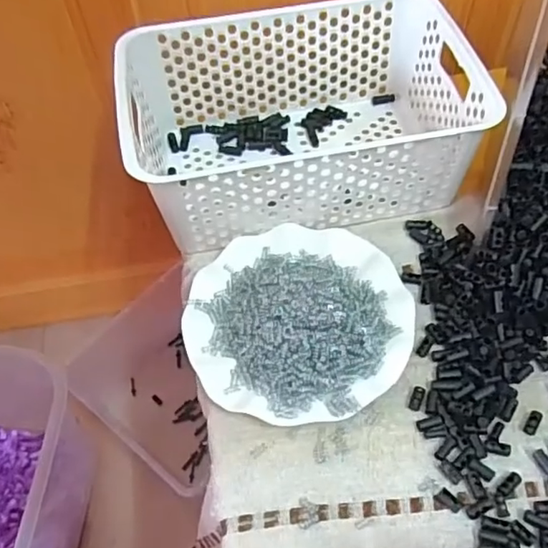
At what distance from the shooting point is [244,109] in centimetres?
62.6

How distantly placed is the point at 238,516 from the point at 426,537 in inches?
5.16

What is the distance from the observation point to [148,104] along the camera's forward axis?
22.94 inches

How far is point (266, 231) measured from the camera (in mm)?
515

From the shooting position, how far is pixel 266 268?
0.491m

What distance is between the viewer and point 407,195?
1.705ft

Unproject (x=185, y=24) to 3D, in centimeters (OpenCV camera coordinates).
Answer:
(-8.2, -23.3, 55.2)

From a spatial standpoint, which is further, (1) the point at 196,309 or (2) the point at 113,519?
(2) the point at 113,519

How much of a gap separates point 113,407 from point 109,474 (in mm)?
117

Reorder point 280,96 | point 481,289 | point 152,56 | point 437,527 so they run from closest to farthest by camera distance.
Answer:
point 437,527 → point 481,289 → point 152,56 → point 280,96

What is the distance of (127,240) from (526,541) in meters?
0.739

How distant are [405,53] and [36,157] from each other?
0.465 metres

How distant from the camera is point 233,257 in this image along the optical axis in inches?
19.99

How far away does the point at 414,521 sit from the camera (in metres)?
0.388

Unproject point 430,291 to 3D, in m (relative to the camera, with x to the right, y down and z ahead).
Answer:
(0.134, 0.015, 0.486)

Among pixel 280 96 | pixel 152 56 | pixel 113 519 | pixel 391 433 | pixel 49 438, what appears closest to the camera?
pixel 391 433

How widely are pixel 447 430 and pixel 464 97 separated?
299mm

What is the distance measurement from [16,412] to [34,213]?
0.367 metres

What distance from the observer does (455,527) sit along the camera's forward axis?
0.383 metres

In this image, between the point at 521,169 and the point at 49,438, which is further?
the point at 49,438

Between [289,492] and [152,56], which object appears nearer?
[289,492]

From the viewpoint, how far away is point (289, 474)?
41.1 cm

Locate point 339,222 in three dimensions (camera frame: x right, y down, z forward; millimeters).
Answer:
(61, -47, 529)
